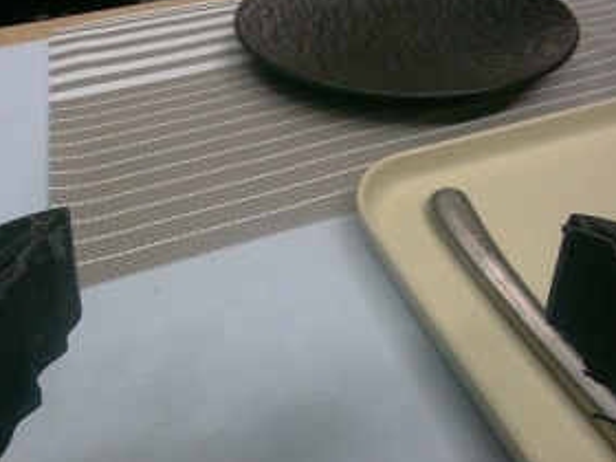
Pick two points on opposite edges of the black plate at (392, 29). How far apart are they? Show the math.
Physical size ≈ 20.1 cm
Opposite edges: (236, 18), (576, 37)
Size in pixels = √((576 − 236)² + (37 − 18)²) = 341 px
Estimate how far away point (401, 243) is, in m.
0.19
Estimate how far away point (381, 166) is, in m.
0.21
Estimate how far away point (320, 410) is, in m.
0.15
